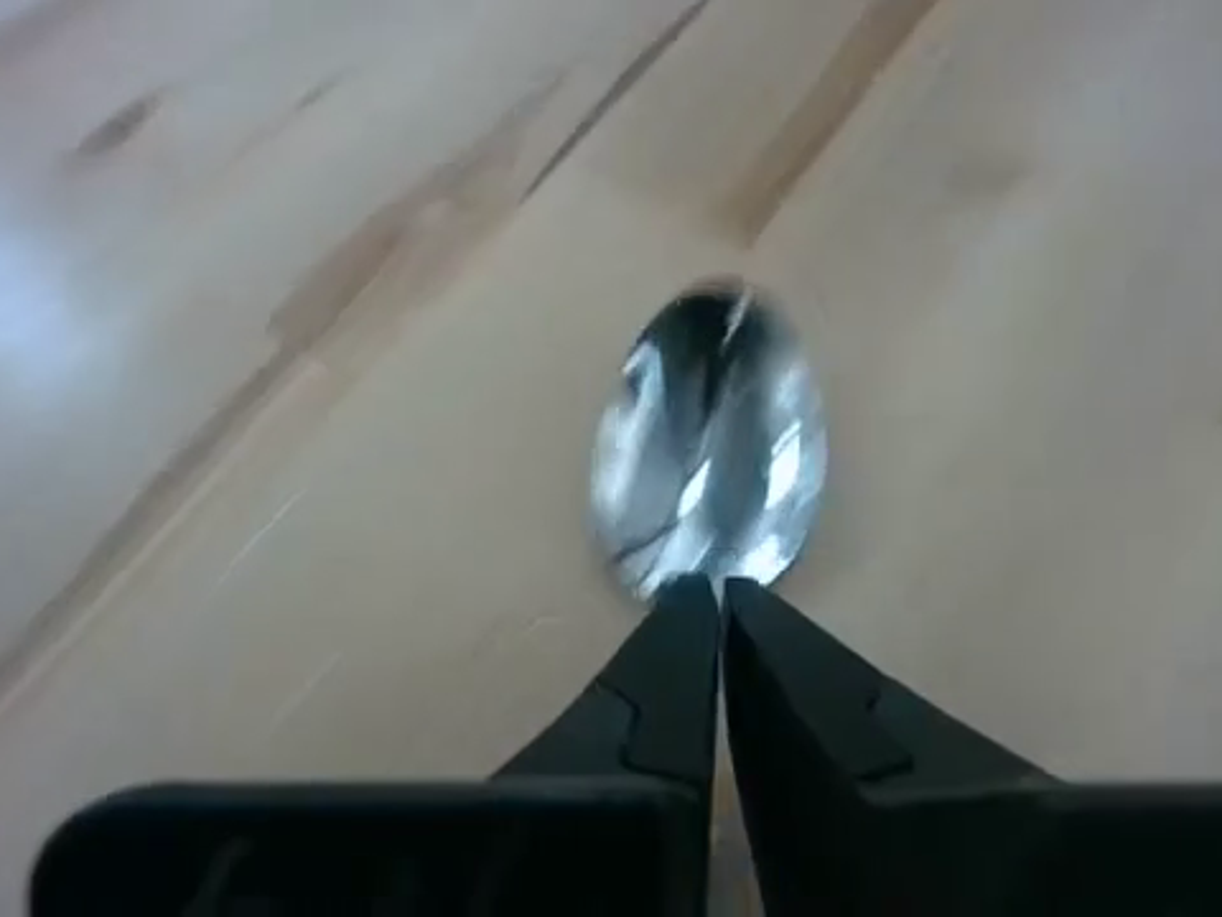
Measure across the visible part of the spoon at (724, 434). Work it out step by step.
Real size ≈ 3.8 cm
Edges: (595, 451), (822, 423)
Apparent size = √((822 − 595)² + (451 − 423)²) = 229 px
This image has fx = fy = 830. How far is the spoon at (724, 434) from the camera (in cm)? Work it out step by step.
Distance = focal length × real size ÷ apparent size = 830 × 3.8 ÷ 229 = 13.8 cm
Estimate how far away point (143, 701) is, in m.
0.122
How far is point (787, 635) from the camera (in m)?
0.085
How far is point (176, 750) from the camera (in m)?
0.119
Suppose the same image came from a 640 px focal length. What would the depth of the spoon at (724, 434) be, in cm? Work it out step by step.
Distance = focal length × real size ÷ apparent size = 640 × 3.8 ÷ 229 = 10.6 cm
